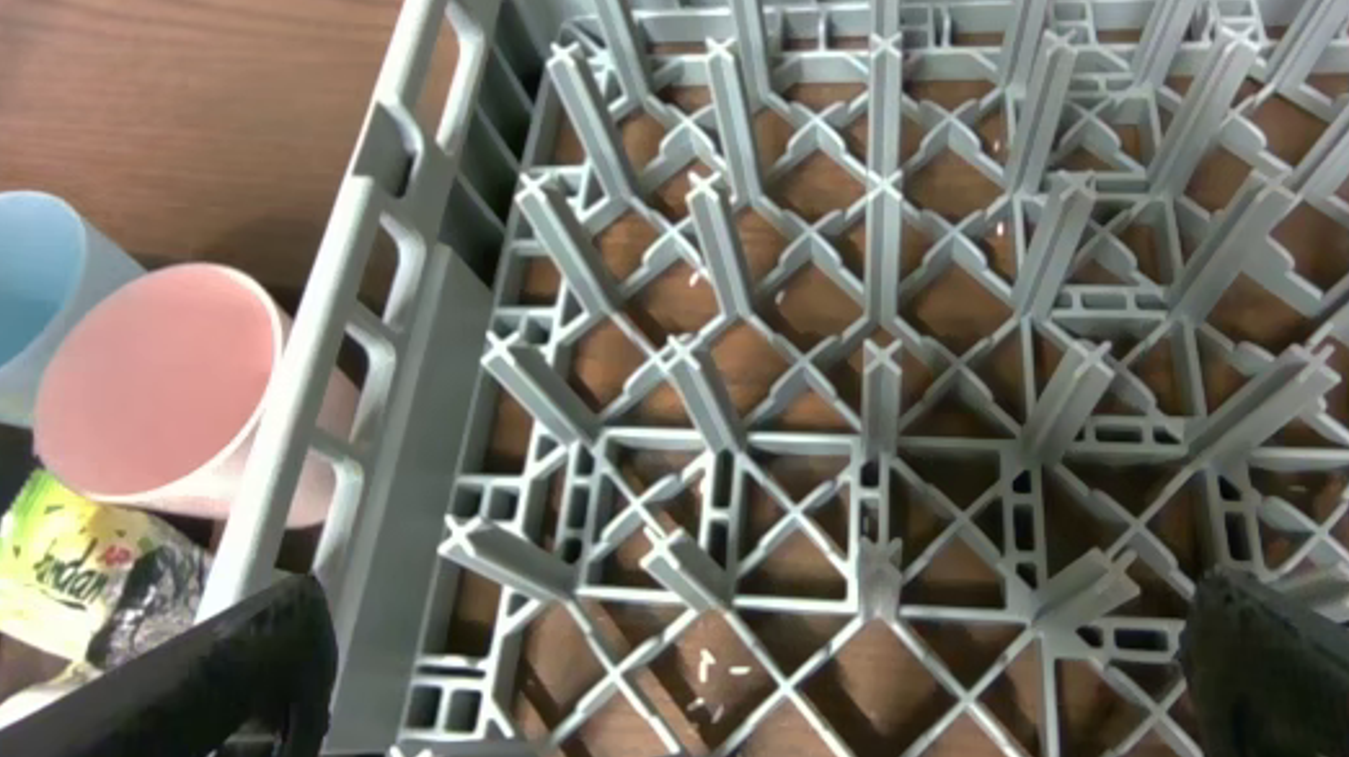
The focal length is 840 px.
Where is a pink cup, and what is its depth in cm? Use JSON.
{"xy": [166, 357], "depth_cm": 25.4}
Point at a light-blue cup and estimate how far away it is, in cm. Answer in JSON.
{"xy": [29, 262], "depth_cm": 29.7}
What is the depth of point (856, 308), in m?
0.317
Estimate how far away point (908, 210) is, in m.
0.322
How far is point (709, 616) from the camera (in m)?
0.274
